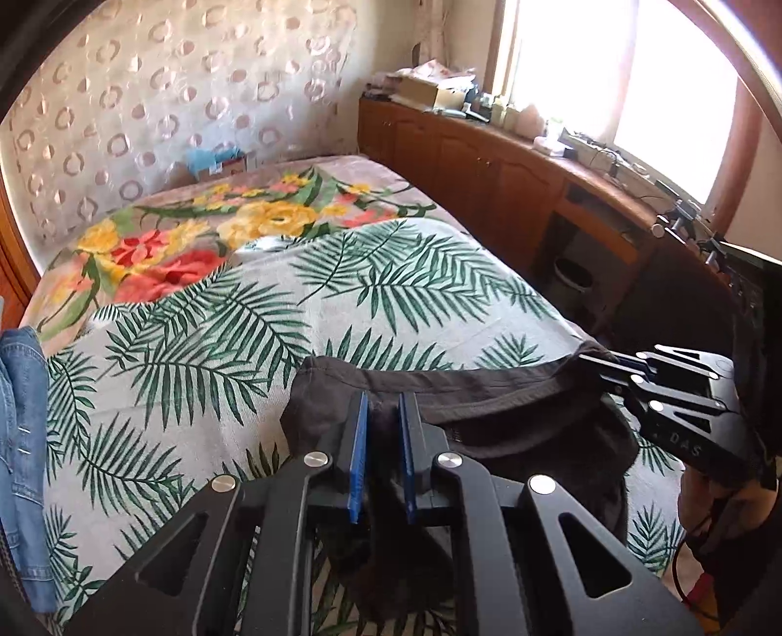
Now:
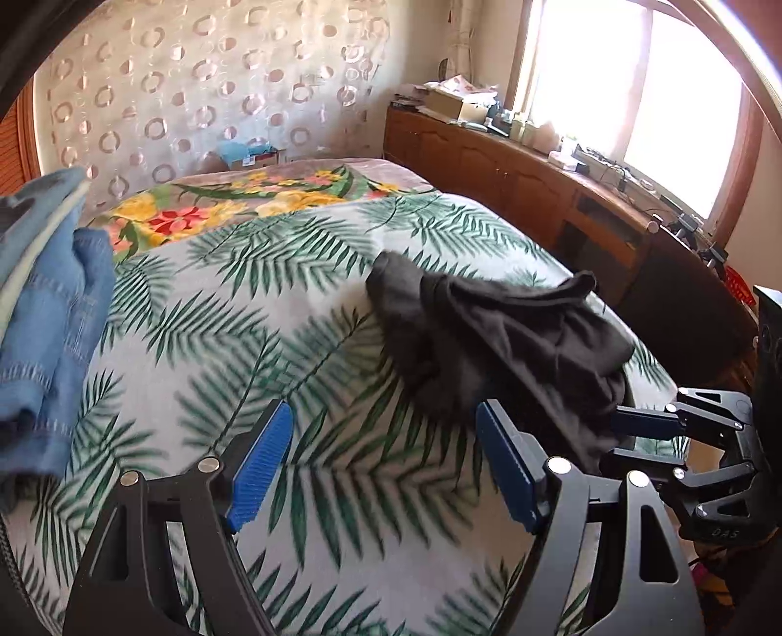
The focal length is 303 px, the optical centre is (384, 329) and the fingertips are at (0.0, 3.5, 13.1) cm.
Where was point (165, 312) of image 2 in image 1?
[90, 442]
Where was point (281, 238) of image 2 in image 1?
[197, 326]
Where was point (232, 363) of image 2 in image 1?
[155, 519]
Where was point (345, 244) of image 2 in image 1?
[270, 332]
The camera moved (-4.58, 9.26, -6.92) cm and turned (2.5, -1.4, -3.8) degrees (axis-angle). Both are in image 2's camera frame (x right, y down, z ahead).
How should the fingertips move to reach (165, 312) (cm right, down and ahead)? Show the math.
Same point in image 1: (90, 442)
Lens distortion: too large to triangulate
Depth ≈ 20.9 cm
Right of the camera ≈ -18.6 cm
Down from the camera ≈ -1.4 cm
Offset = (right, down, depth) − fingertips = (-18.6, -1.4, 20.9) − (0.0, 3.5, 13.1) = (-18.6, -4.9, 7.8) cm
If I closed now, would that point be between the fingertips? no
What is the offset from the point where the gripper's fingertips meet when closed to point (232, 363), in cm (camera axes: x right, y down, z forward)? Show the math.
Same point in image 1: (155, 519)
Lens distortion: too large to triangulate
Depth ≈ 18.9 cm
Right of the camera ≈ -10.4 cm
Down from the camera ≈ 2.3 cm
Offset = (right, down, depth) − fingertips = (-10.4, 2.3, 18.9) − (0.0, 3.5, 13.1) = (-10.4, -1.2, 5.8) cm
If I closed now, would that point be between the fingertips? no
